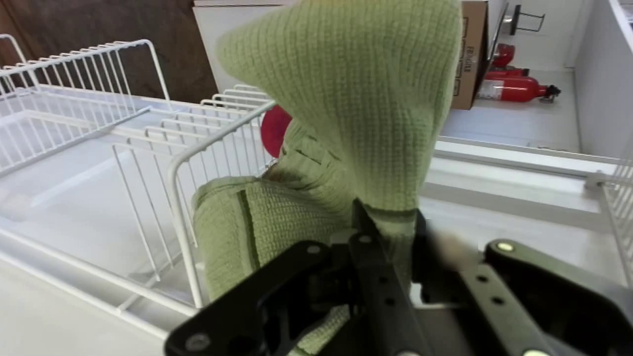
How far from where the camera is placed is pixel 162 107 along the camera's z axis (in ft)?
1.809

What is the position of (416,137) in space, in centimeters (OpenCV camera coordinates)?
(3.3, -1.4, 12.2)

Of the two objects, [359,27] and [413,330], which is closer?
[413,330]

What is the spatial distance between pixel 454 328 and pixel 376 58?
0.080 metres

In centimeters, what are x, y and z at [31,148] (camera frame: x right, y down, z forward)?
(-37.7, -4.2, 47.7)

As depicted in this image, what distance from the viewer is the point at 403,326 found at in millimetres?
78

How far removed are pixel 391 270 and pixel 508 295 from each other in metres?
0.030

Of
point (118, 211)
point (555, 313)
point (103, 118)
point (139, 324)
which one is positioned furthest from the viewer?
point (103, 118)

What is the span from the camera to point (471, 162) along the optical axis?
399mm

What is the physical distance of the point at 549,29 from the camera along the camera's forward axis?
1223mm

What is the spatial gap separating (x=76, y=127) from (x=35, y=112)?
0.103m

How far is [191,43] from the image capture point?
1094 millimetres

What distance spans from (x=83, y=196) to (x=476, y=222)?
398mm

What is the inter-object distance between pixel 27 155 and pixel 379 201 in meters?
0.517

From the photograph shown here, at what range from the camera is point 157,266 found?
291 mm

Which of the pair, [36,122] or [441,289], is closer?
[441,289]

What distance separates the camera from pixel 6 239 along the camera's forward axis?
33.7 centimetres

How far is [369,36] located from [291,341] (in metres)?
0.096

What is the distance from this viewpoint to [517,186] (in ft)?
1.189

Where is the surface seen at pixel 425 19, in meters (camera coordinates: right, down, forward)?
(0.033, -0.050, 0.112)

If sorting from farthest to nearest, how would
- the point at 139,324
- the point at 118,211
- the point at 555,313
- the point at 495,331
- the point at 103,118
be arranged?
the point at 103,118 → the point at 118,211 → the point at 139,324 → the point at 555,313 → the point at 495,331

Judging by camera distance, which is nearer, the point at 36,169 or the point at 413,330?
the point at 413,330

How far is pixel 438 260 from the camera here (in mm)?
114
